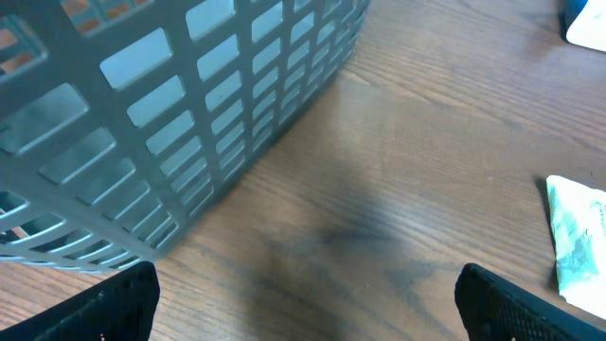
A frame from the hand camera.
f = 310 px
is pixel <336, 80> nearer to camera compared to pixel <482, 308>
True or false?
false
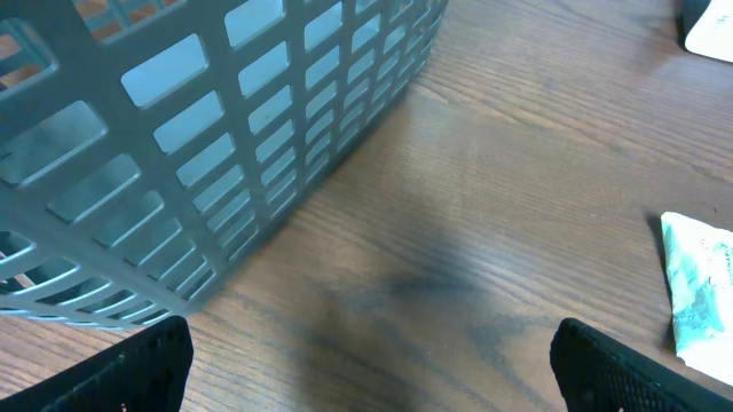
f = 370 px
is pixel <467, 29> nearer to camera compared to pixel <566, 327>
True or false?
false
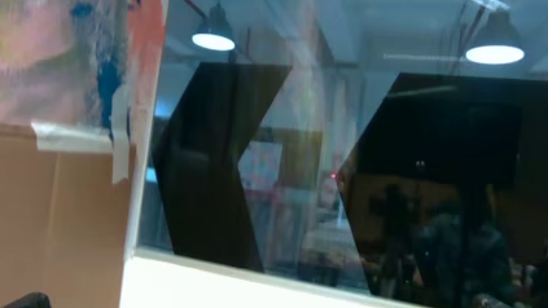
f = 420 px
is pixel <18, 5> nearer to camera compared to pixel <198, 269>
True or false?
true
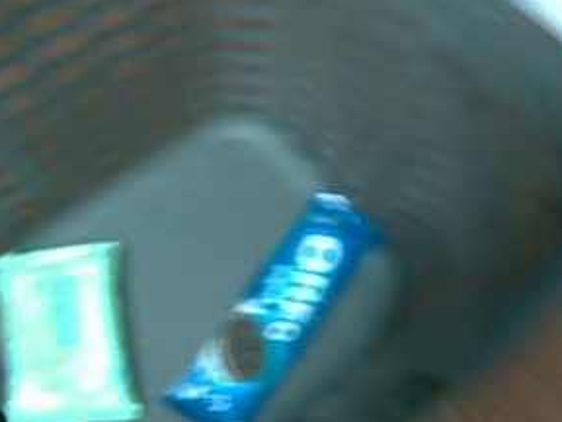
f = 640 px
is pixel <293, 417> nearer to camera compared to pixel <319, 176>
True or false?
true
